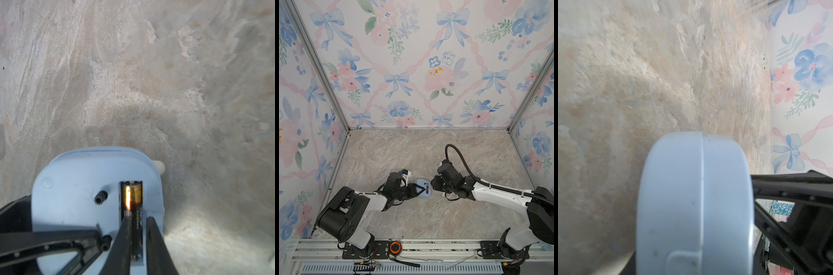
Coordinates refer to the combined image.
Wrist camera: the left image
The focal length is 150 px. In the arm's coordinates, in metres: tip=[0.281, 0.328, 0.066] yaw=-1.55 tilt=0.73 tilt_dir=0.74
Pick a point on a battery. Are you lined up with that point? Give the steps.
Battery: pixel (136, 214)
Going straight down, the gripper lands at: (158, 212)
Gap right in the picture ~ -0.010 m
Gap up in the picture ~ 0.001 m
Picture right, in the arm's axes = (cos(yaw), sin(yaw)) = (cos(-1.55), sin(-1.55)) = (0.021, -1.000)
Picture up, in the arm's axes = (-sin(yaw), cos(yaw)) = (1.000, 0.021)
Move = gap right * picture right + gap up * picture up = -0.010 * (0.021, -1.000) + 0.001 * (1.000, 0.021) = (0.001, 0.010) m
New position = tip + move = (0.281, 0.328) + (0.001, 0.010) = (0.282, 0.338) m
Distance to move = sqrt(0.001**2 + 0.010**2) = 0.010 m
Lined up (within 0.02 m)? 0.010 < 0.02, so yes
